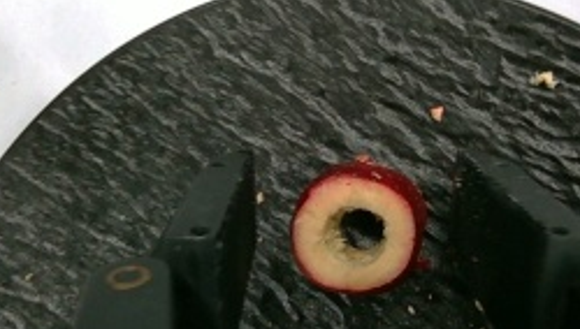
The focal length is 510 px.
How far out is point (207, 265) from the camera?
7.1 cm

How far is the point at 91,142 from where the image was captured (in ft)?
0.438

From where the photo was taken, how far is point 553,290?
2.72 inches

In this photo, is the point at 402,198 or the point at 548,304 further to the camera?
the point at 402,198

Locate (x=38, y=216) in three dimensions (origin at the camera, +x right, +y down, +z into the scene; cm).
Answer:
(-6.5, 1.3, 13.3)

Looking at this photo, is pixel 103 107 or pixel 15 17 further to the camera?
pixel 15 17

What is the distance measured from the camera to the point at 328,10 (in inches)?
4.93

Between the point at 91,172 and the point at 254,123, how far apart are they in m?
0.044

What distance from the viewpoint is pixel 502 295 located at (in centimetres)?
8.1

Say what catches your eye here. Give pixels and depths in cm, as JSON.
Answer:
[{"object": "cored red fruit slice", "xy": [358, 228], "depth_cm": 11.2}]

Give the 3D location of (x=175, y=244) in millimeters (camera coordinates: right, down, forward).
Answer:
(-16, 11, 71)

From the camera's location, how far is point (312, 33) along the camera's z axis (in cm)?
12.7

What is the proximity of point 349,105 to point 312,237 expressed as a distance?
36 millimetres

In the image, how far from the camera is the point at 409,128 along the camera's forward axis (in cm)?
12.3

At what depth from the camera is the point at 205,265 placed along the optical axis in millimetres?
71

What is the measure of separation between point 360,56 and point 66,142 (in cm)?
7.9

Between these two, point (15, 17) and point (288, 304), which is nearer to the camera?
point (288, 304)
